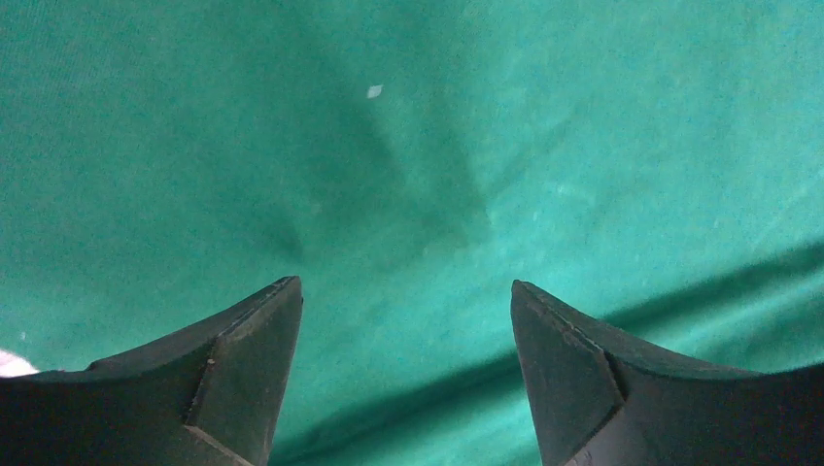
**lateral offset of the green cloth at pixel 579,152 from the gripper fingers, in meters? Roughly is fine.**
right: 0.06 meters

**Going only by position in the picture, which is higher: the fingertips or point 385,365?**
the fingertips

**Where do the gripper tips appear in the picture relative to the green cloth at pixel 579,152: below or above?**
below

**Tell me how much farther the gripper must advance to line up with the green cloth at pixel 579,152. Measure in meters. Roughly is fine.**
approximately 0.03 meters

